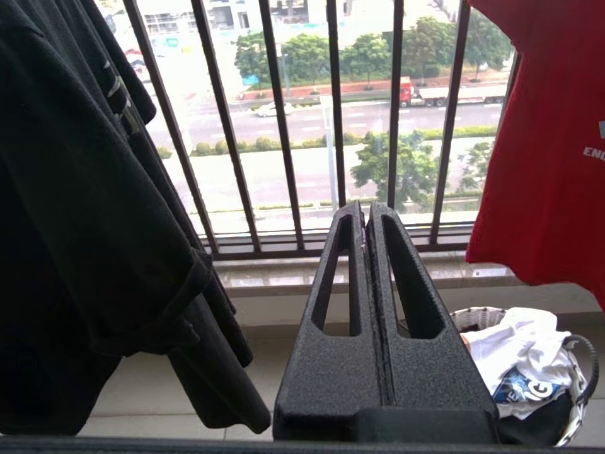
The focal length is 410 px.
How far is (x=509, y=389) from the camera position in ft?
2.572

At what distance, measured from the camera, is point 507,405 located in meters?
0.769

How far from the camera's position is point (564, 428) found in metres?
0.741

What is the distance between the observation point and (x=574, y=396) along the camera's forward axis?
2.500 ft

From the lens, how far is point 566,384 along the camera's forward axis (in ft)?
2.539

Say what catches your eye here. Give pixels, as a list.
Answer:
- laundry basket (479, 315)
